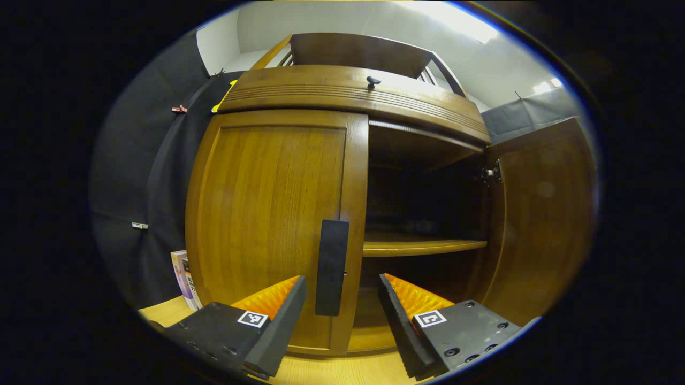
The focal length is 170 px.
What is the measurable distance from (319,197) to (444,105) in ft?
1.070

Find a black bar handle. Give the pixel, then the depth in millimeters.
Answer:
(332,267), 189 millimeters

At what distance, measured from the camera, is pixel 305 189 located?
0.221 m

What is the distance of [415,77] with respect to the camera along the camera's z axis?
564 mm

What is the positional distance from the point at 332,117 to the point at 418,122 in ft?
0.487

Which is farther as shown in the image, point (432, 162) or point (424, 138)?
point (432, 162)

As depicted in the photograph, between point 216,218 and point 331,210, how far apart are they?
17.3 cm

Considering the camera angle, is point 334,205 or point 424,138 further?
point 424,138

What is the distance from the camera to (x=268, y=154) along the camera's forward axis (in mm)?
223

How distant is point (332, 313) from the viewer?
181mm

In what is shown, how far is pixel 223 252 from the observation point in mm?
199

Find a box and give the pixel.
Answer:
[182, 277]

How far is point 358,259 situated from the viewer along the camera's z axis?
212 millimetres

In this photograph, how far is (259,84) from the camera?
240mm

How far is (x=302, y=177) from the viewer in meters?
0.223

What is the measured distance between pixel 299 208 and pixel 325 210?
0.033m

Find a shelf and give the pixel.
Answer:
[423, 246]

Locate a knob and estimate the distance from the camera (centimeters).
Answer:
[373,82], 23.7 centimeters

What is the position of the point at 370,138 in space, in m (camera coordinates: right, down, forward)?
(0.060, -0.126, 0.316)

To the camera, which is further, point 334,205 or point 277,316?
point 334,205

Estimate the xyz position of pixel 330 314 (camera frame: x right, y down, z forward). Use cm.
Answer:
(-1.2, 18.6, 18.1)
